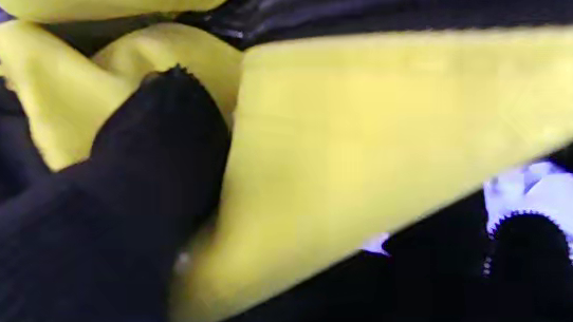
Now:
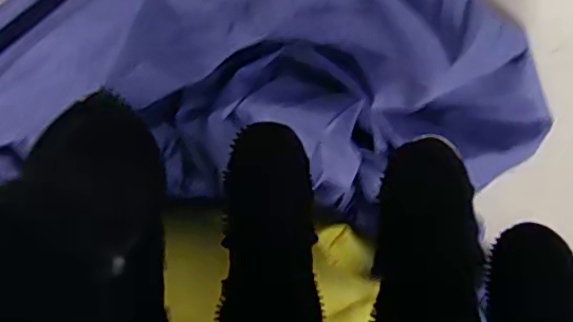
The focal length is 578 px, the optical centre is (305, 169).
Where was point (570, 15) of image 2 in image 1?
out of view
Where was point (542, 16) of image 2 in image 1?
out of view
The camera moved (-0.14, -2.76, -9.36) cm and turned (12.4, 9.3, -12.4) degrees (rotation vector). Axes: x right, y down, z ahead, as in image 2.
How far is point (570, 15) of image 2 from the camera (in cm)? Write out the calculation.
Same point in image 1: out of view, so can't triangulate
Estimated depth ≈ 16.8 cm
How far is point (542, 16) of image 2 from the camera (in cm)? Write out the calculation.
Same point in image 1: out of view, so can't triangulate
Estimated depth ≈ 17.2 cm
